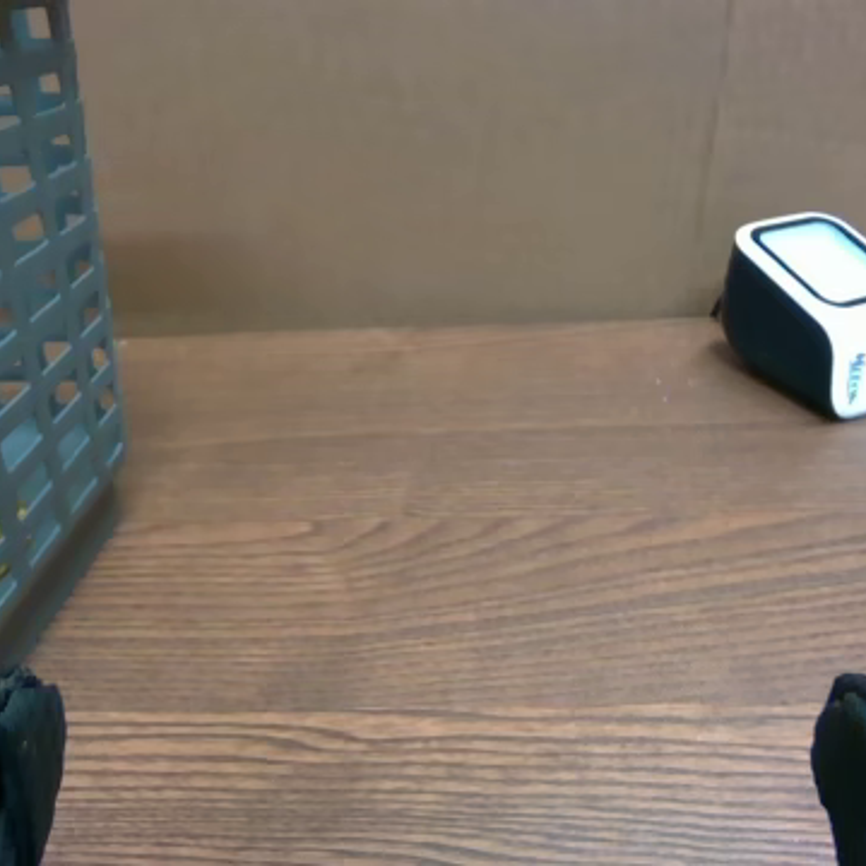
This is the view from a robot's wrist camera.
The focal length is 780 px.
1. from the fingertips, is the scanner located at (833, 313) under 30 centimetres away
no
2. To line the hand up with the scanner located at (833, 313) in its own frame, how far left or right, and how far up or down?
right 23.6 centimetres, down 6.3 centimetres
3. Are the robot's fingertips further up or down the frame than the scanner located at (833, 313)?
down
